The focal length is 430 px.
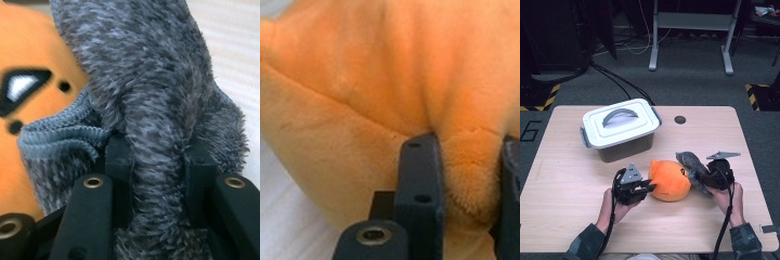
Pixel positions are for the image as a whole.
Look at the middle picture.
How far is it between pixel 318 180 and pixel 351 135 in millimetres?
21

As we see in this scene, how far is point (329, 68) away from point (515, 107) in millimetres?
50

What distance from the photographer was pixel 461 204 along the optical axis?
0.09 metres

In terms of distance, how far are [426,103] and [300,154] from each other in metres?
0.04

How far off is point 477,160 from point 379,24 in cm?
4.3

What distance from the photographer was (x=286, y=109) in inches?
4.89

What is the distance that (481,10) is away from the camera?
105 mm

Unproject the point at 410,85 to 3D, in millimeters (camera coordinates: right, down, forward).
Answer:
(5, -11, 106)

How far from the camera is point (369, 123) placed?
0.12 m

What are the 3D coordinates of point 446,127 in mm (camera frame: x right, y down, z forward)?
(14, -1, 103)

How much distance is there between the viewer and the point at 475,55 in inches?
3.99

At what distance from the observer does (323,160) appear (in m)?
0.12

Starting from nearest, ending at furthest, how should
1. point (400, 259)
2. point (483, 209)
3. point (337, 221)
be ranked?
point (400, 259)
point (483, 209)
point (337, 221)

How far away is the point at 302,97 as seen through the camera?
0.400 ft

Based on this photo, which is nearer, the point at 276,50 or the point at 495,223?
the point at 495,223

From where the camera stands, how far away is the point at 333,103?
0.388ft

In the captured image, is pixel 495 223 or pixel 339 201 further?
pixel 339 201

